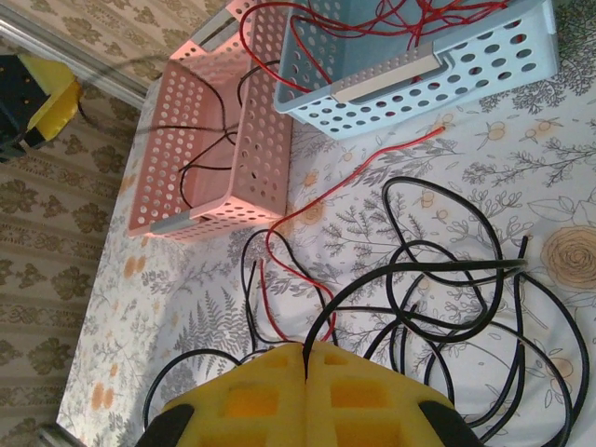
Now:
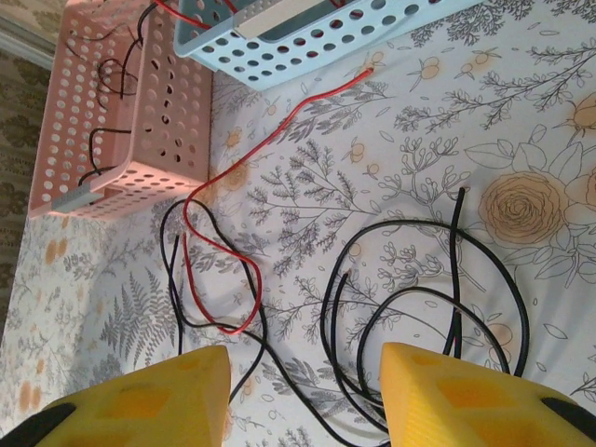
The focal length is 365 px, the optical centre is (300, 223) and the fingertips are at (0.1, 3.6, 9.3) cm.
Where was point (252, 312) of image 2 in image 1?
[327, 333]
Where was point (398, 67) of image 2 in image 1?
[466, 128]
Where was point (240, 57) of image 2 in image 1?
[328, 113]
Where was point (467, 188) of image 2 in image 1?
[529, 237]
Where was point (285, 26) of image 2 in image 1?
[372, 93]
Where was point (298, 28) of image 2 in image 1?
[382, 94]
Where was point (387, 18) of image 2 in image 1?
[460, 89]
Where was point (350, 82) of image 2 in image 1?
[422, 138]
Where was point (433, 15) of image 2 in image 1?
[500, 87]
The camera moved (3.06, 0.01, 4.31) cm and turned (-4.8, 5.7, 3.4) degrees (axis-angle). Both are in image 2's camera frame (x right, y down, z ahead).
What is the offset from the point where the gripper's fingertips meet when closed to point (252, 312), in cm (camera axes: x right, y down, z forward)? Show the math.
Match in image 1: (327, 333)
Lens distortion: small
Corrected for the turn = (327, 333) rotated by (4.8, -5.7, -3.4) degrees = (296, 299)
Disparity in x = 296 - 252 = 44 px
Pixels from centre = 296 - 300 = -4 px
Depth = (focal length * move right - pixels from centre * move ahead) / disparity = (365 * 3.06 - (-4) * 4.31) / 44 = (1116.9 - (-17.24)) / 44 = 1134.14 / 44 = 25.8 cm
Right of the camera = (x - centre x) * depth / focal length = (252 - 300) * 25.8 / 365 = -3.4 cm
Down from the camera = (y - centre y) * depth / focal length = (312 - 223) * 25.8 / 365 = 6.3 cm
Offset = (right, down, depth) - fingertips = (-3.4, 6.3, 25.8) - (0.1, 3.6, 9.3) = (-3.5, 2.7, 16.5) cm
Between the fingers? no
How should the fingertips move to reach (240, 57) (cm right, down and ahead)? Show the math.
Match in image 1: (328, 113)
Lens distortion: small
Corrected for the turn = (328, 113) rotated by (4.8, -5.7, -3.4) degrees = (284, 78)
Disparity in x = 284 - 240 = 44 px
Pixels from centre = 284 - 300 = -16 px
Depth = (focal length * move right - pixels from centre * move ahead) / disparity = (365 * 3.06 - (-16) * 4.31) / 44 = (1116.9 - (-68.96)) / 44 = 1185.86 / 44 = 27.0 cm
Right of the camera = (x - centre x) * depth / focal length = (240 - 300) * 27.0 / 365 = -4.4 cm
Down from the camera = (y - centre y) * depth / focal length = (57 - 223) * 27.0 / 365 = -12.3 cm
Offset = (right, down, depth) - fingertips = (-4.4, -12.3, 27.0) - (0.1, 3.6, 9.3) = (-4.5, -15.9, 17.7) cm
Between the fingers? no
